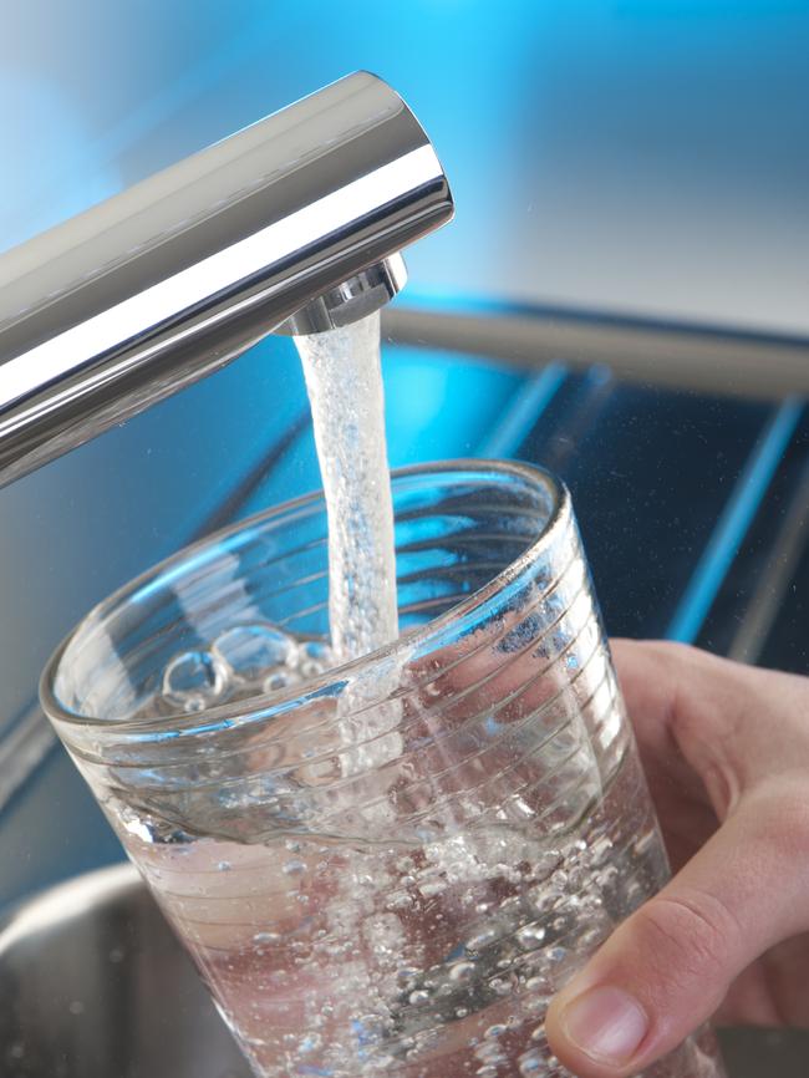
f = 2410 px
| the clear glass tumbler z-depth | 33.8 cm |
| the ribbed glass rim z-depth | 33.0 cm |
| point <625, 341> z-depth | 42.9 cm |
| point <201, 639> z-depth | 40.1 cm |
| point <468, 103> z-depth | 44.0 cm |
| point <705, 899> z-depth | 36.8 cm |
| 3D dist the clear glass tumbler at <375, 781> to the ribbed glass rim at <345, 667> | 1.9 cm |
